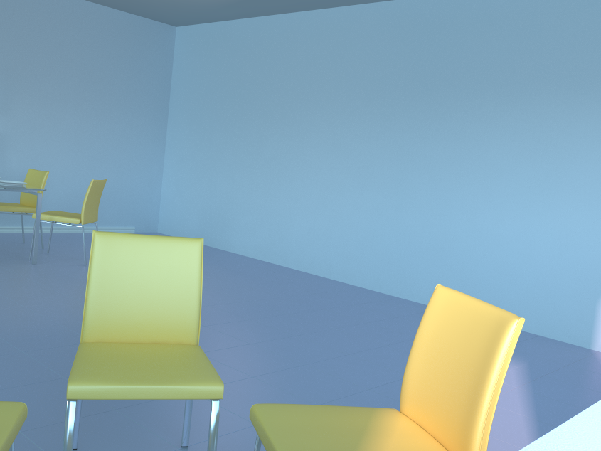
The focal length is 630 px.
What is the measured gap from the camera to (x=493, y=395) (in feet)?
4.24

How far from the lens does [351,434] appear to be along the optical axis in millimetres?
1426

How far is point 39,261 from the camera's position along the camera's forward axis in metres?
5.04

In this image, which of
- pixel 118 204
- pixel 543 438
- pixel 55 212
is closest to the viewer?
pixel 543 438

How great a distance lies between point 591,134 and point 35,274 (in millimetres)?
3979

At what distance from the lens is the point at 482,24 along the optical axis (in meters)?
4.87

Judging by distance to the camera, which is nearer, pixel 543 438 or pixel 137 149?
pixel 543 438

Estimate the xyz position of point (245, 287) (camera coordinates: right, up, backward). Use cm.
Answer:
(-43, -48, -492)

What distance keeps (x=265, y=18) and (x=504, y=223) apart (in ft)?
11.3

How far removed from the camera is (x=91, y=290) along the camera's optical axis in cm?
189

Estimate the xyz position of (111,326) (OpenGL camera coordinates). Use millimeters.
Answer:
(-576, -308, -1919)

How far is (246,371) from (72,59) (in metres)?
4.94

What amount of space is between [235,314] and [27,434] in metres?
1.99

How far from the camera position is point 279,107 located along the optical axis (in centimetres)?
622

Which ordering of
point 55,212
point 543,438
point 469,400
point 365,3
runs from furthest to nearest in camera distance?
point 365,3
point 55,212
point 469,400
point 543,438

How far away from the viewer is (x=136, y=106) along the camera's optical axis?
287 inches

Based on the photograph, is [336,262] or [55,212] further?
[336,262]

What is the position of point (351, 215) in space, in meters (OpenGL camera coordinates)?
(0.45, 0.09, -5.55)

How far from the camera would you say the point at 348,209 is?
5.58 meters

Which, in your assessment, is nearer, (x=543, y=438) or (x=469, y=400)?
(x=543, y=438)

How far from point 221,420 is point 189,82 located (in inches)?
221

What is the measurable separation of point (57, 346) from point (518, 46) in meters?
3.74

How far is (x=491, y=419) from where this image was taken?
129 cm
